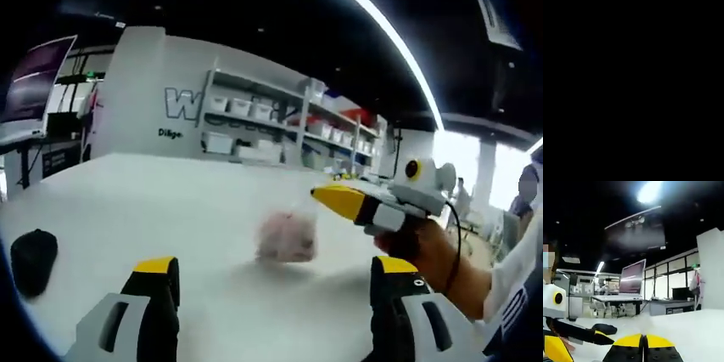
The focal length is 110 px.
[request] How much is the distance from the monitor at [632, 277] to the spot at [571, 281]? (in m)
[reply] 3.04 m
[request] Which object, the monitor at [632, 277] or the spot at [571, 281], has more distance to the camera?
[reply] the spot at [571, 281]
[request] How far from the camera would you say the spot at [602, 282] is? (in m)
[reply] 5.46 m
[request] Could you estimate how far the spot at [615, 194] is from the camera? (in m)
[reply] 1.79 m
